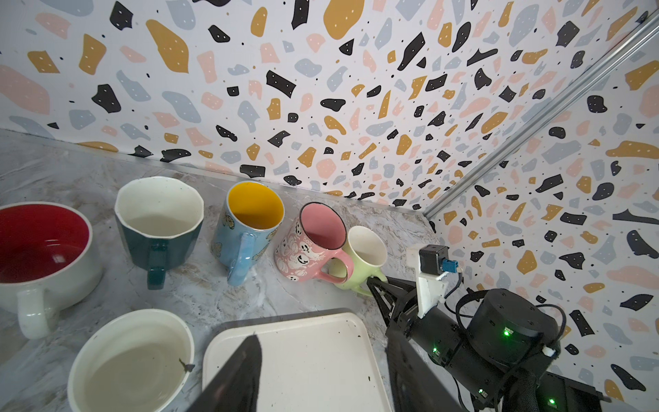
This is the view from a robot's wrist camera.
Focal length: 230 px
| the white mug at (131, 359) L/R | Left |
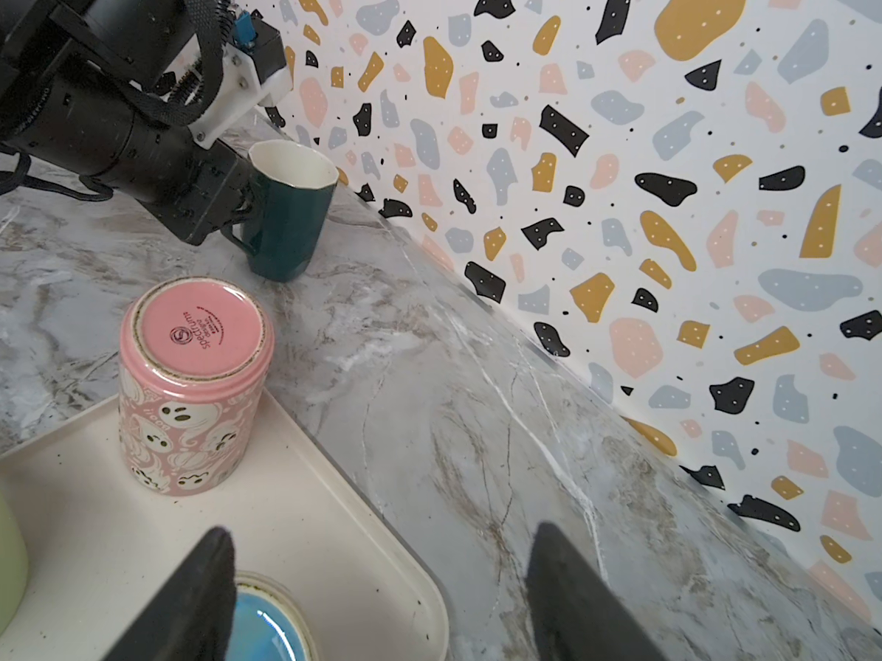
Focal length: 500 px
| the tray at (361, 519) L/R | Left |
